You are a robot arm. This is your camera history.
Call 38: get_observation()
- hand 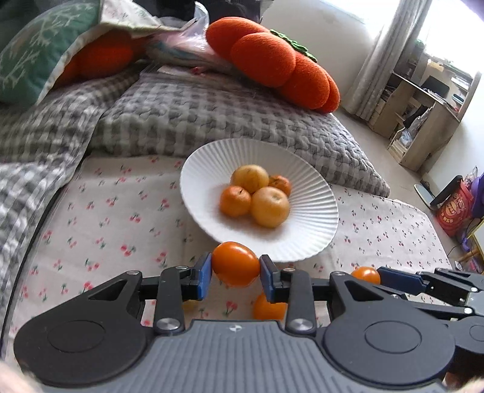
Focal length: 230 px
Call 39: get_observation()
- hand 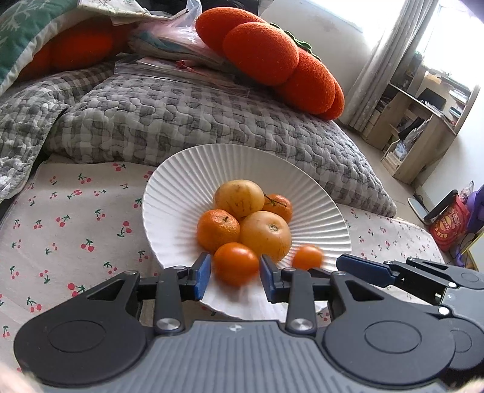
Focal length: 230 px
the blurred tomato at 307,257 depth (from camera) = 18.1 centimetres
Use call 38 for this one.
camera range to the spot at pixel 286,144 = 36.3 centimetres
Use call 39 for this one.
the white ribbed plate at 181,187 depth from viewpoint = 21.8 centimetres
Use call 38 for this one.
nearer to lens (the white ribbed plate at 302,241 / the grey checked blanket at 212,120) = the white ribbed plate
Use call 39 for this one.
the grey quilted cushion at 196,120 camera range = 26.2 centimetres
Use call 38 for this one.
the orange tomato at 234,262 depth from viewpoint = 14.0 centimetres
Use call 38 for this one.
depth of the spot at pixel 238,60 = 36.8 centimetres
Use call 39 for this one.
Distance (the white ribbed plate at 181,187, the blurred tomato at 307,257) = 13.5 centimetres
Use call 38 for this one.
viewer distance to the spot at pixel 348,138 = 42.9 centimetres
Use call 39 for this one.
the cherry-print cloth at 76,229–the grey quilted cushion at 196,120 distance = 18.7 centimetres
